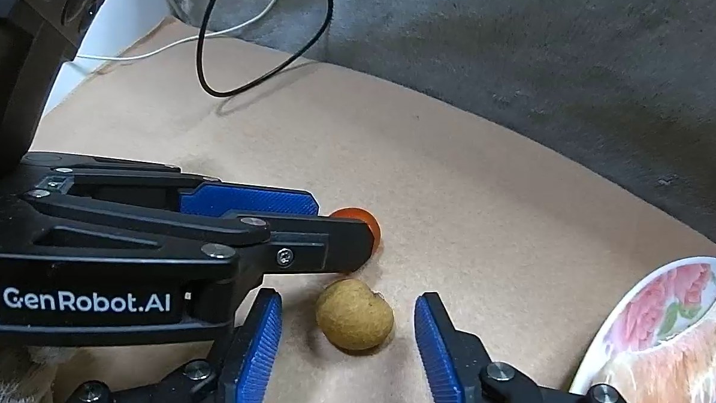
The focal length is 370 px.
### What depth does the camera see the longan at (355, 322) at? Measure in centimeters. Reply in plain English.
The longan at (355, 322) is at a depth of 12.1 centimeters.

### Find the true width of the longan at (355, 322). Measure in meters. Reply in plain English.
The true width of the longan at (355, 322) is 0.028 meters.

